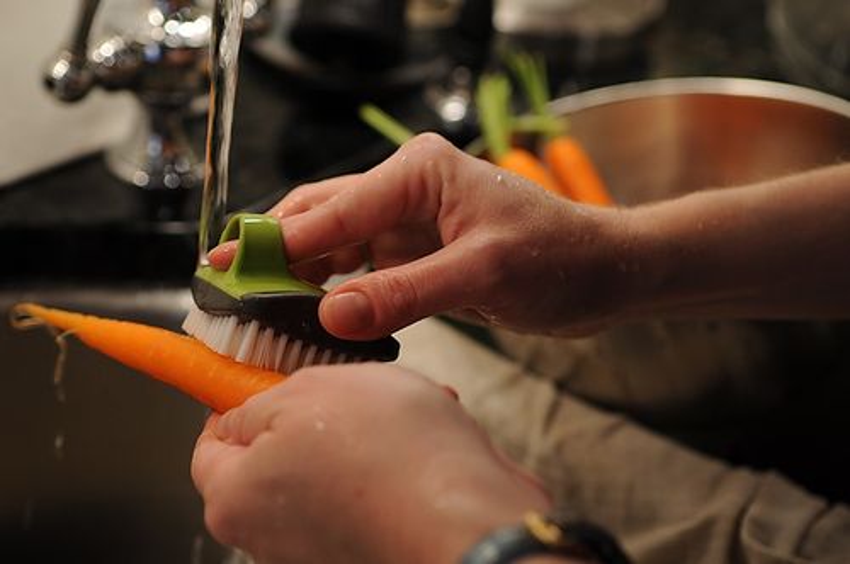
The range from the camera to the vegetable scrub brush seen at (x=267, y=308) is 699 millimeters.
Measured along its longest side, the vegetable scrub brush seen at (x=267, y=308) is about 78 millimeters.
